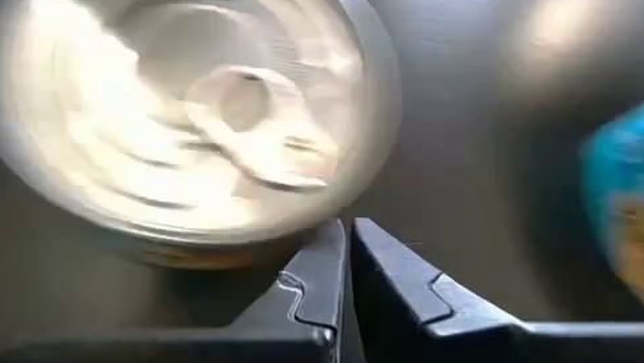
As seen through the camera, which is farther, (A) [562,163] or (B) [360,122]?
(A) [562,163]

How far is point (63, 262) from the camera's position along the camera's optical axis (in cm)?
10.3

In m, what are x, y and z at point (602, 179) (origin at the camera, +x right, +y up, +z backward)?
(0.097, 0.001, -0.151)

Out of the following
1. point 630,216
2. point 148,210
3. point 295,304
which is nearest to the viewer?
point 295,304

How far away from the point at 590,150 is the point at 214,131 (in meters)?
0.144

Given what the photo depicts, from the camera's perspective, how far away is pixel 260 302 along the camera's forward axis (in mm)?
65

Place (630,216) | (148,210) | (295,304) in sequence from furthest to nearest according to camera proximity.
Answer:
(630,216), (148,210), (295,304)

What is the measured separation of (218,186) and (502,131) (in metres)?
0.113

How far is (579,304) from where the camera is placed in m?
0.140

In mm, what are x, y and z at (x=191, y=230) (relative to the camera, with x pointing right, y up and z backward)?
(-26, -10, -86)

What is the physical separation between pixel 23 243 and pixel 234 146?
0.059 m

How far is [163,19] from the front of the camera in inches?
3.77

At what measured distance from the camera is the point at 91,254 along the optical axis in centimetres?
10.5

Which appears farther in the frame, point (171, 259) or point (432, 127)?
point (432, 127)

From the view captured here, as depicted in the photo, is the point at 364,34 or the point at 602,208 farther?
the point at 602,208

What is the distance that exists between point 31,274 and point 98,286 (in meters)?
0.015

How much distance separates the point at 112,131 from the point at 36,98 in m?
0.017

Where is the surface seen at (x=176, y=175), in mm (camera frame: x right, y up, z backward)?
(-30, 1, -89)

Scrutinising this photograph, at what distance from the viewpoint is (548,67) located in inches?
7.01

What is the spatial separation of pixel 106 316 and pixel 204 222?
39 millimetres

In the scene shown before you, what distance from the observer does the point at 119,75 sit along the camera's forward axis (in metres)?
0.092

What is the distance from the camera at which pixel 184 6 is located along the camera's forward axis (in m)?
0.096

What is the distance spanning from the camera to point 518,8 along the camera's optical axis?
0.613 feet
